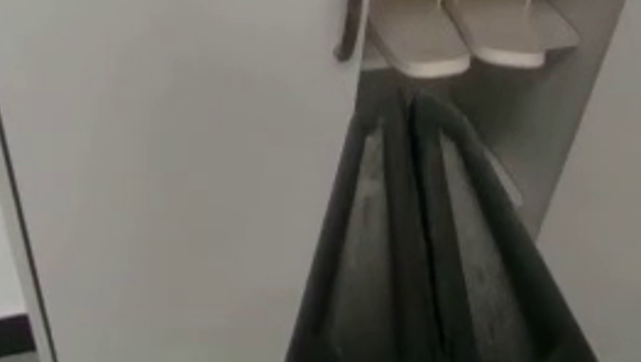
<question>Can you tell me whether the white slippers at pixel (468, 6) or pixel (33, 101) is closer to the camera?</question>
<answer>Looks like pixel (33, 101).</answer>
